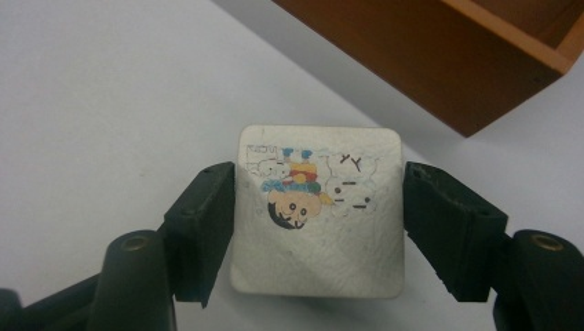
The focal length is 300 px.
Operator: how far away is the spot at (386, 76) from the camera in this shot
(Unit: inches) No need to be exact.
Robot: 6
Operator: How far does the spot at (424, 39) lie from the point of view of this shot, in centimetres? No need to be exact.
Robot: 11
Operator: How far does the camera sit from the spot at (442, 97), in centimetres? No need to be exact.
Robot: 13
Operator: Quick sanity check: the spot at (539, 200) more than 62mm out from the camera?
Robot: Yes
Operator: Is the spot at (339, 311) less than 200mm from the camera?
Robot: Yes
